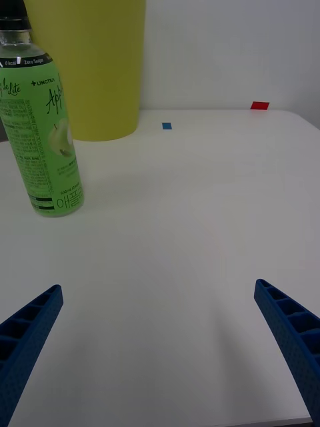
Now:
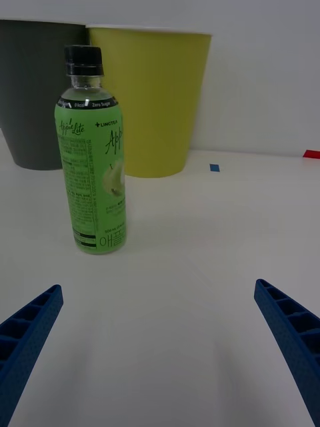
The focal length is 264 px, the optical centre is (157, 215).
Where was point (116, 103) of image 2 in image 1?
[50, 59]
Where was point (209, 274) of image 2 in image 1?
[164, 221]
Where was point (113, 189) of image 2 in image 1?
[61, 149]
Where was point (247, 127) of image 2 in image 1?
[194, 83]
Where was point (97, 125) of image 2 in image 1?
[33, 83]
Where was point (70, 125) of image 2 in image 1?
[4, 85]
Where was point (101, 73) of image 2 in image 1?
[29, 27]
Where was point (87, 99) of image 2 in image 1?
[18, 57]
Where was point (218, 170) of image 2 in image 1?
[170, 128]
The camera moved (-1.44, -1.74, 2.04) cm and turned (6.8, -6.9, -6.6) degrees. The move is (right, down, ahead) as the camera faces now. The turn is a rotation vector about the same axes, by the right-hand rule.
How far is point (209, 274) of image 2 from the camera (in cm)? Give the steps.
In image 1: (164, 221)
Lens distortion: small
With the camera's turn undone = (164, 221) rotated by (-6.8, 6.9, 6.6) degrees = (194, 255)
Shift in y = 255 - 274 = -19 px
Pixels from centre = 255 - 215 = 40 px
Depth = (focal length × move down - pixels from centre × move ahead) / shift = (264 × (-1.74) - 40 × 2.04) / (-19) = (-459.36 - 81.6) / (-19) = -540.96 / (-19) = 28.5 cm
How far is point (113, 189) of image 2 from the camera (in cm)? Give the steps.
In image 1: (61, 149)
Lens distortion: small
With the camera's turn undone = (61, 149) rotated by (-6.8, 6.9, 6.6) degrees = (103, 175)
Shift in y = 175 - 189 = -14 px
Pixels from centre = 175 - 215 = -40 px
Depth = (focal length × move down - pixels from centre × move ahead) / shift = (264 × (-1.74) - (-40) × 2.04) / (-14) = (-459.36 - (-81.6)) / (-14) = -377.76 / (-14) = 27.0 cm
